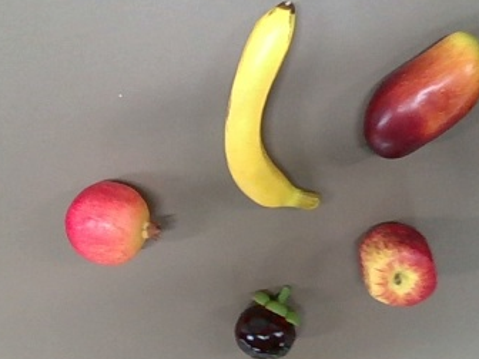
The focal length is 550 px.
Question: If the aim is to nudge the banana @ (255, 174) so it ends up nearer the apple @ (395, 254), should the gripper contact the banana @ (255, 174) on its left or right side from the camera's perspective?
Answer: left

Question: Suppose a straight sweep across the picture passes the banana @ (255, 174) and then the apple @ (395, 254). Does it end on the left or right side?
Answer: right

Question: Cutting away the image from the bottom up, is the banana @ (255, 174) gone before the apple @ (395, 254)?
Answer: no

